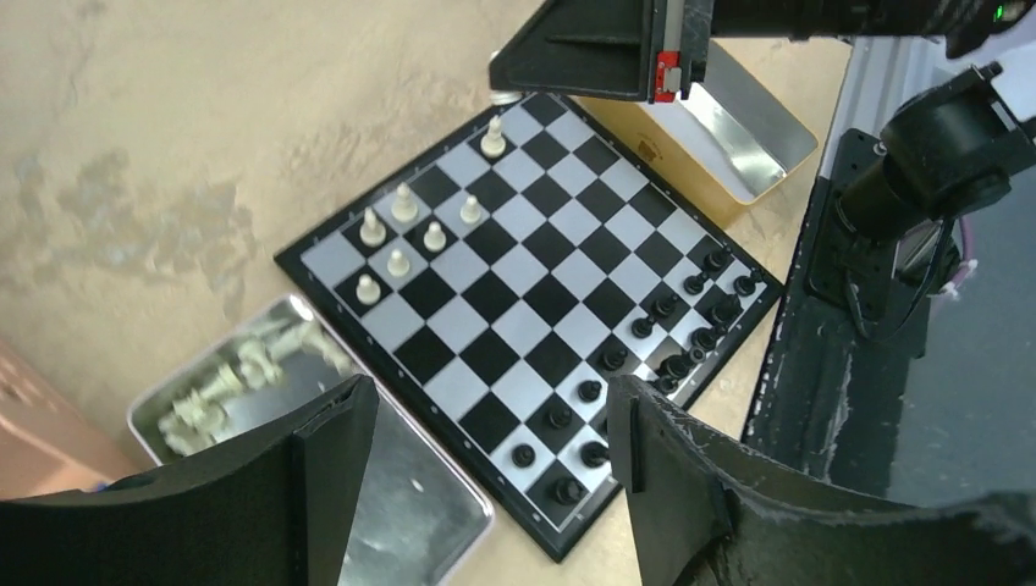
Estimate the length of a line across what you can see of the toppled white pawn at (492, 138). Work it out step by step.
Physical span: about 3.2 cm
Edges: (492, 117), (492, 158)
Span in the image = 158 - 117 = 41 px
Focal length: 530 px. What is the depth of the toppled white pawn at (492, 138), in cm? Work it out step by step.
Distance = focal length * physical span / span in the image = 530 * 3.2 / 41 = 41.4 cm
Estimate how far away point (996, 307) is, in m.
0.466
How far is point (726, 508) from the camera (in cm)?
7.2
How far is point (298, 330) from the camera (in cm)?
34.9
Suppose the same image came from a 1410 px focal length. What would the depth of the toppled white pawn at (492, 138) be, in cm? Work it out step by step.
Distance = focal length * physical span / span in the image = 1410 * 3.2 / 41 = 110.0 cm
